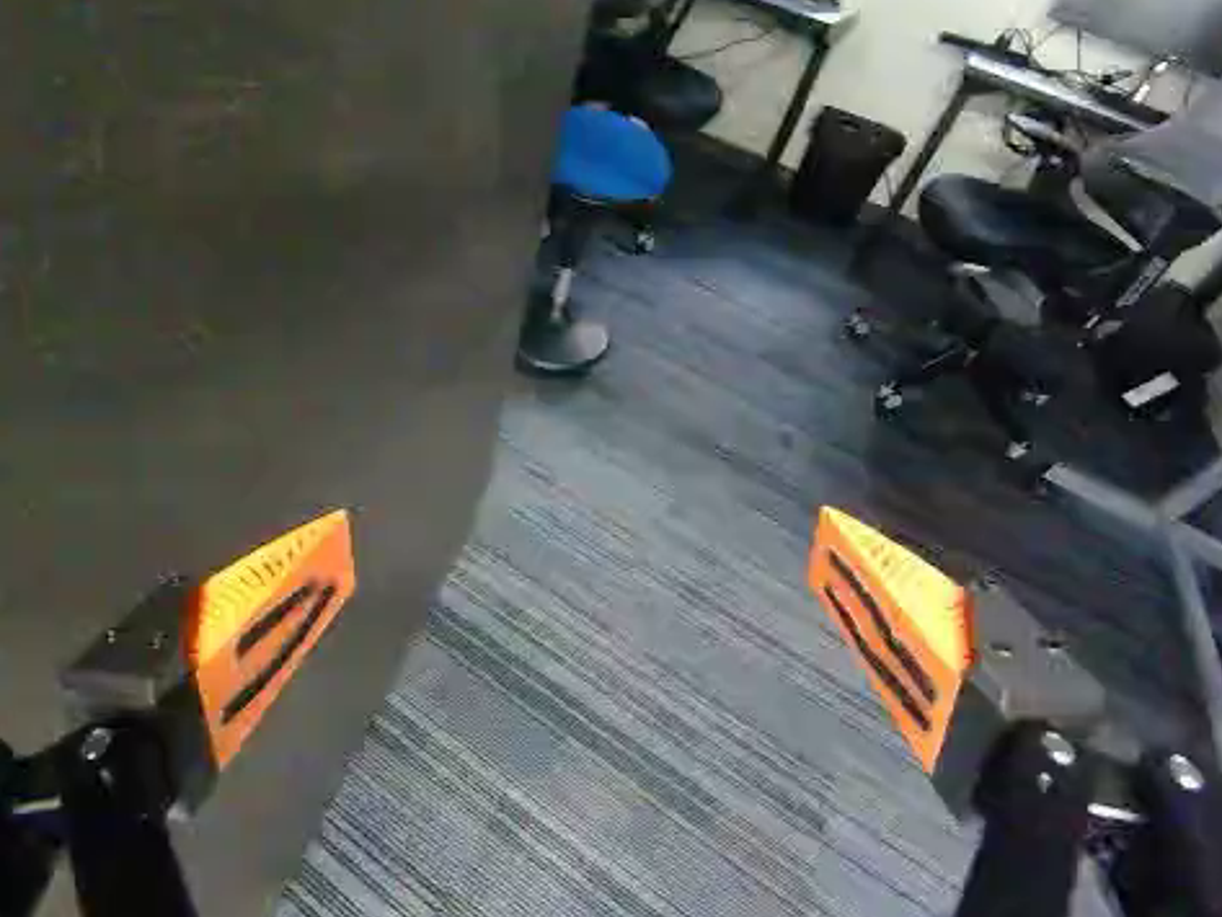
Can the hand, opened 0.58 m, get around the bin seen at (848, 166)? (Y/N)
Y
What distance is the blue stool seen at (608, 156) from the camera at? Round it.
About 1.2 m
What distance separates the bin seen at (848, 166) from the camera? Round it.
About 2.5 m
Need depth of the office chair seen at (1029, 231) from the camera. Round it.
About 1.5 m
